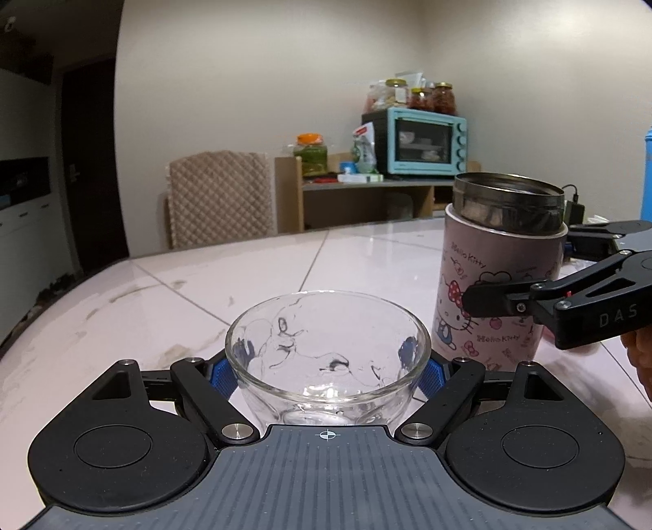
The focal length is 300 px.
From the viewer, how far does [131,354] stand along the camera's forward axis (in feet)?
0.810

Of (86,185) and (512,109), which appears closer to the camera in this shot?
(512,109)

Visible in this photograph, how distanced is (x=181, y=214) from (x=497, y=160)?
1354 mm

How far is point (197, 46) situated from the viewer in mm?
998

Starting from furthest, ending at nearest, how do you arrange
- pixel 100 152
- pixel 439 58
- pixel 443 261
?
pixel 100 152
pixel 439 58
pixel 443 261

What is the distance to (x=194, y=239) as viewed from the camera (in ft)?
3.744

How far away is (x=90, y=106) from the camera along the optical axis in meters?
1.876

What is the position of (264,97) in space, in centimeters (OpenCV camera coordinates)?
(-28.1, -75.2, 119.5)

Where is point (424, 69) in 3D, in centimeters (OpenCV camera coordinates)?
(54.2, -109.3, 138.0)

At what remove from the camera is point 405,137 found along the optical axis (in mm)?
1203

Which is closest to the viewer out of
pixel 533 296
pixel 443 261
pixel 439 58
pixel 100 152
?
pixel 533 296

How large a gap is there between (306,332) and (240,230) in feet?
3.760

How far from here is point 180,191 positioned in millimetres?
1067

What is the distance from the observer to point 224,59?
106.7 centimetres

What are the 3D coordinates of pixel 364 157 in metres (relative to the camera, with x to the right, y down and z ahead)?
(0.162, -0.470, 1.268)

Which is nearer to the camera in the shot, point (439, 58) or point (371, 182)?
point (371, 182)

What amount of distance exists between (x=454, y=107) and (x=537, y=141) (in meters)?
0.468

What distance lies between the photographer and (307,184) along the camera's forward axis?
108.3 centimetres

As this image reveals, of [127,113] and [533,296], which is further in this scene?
[127,113]

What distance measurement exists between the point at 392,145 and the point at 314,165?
34.1 centimetres

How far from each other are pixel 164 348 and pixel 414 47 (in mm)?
1785

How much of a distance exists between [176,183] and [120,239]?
186.3 centimetres

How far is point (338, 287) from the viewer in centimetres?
39.0
